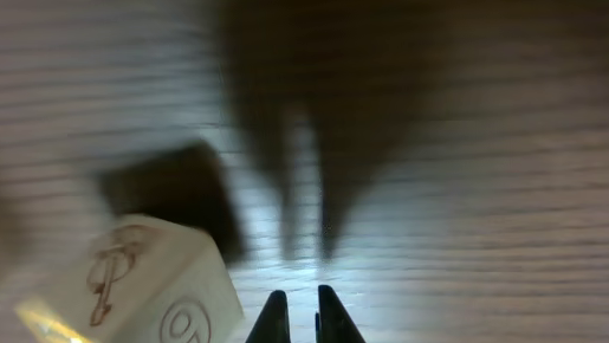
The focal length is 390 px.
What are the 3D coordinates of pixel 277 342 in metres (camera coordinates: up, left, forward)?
(-0.031, 0.005, 0.068)

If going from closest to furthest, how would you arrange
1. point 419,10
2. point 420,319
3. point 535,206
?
point 419,10 < point 535,206 < point 420,319

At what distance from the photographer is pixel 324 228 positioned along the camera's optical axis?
0.096 meters

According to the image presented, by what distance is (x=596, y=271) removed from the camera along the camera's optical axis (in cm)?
10.0

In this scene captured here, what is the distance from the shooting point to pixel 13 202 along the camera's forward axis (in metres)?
0.095

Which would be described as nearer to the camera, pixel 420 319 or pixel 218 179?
pixel 218 179

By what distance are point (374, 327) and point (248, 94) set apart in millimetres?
79

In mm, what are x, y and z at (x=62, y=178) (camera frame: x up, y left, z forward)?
(-2, 59, 90)

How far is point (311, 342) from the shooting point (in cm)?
11.9

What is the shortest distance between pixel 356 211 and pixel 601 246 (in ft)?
0.200

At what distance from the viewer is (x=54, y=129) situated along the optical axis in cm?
8.4

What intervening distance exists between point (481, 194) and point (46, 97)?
0.323 ft

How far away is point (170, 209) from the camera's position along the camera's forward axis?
9.4cm

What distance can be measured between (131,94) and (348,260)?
66mm

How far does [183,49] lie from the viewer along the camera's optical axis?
7.4 centimetres

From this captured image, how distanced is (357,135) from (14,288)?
112mm

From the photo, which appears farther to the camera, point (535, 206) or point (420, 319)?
point (420, 319)

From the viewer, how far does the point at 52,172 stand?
0.294 ft

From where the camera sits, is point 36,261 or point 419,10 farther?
point 36,261

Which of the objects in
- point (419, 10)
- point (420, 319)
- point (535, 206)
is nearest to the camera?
point (419, 10)

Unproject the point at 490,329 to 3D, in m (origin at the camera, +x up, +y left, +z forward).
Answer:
(-0.046, -0.054, 0.113)

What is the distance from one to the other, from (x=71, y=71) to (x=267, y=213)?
0.172ft

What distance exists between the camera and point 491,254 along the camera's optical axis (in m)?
0.098
